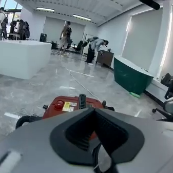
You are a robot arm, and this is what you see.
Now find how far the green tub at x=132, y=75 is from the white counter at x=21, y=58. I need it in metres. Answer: They're about 2.06 m apart.
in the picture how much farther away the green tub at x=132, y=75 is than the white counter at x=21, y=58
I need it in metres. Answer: Roughly 0.52 m farther from the camera.
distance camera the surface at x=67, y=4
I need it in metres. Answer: 2.83 m or so.
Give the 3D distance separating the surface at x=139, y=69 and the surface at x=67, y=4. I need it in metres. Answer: Just about 4.97 m.
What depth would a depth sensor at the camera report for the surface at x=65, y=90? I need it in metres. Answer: It's 1.18 m away.
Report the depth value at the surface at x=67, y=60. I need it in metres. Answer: It's roughly 3.06 m from the lens.
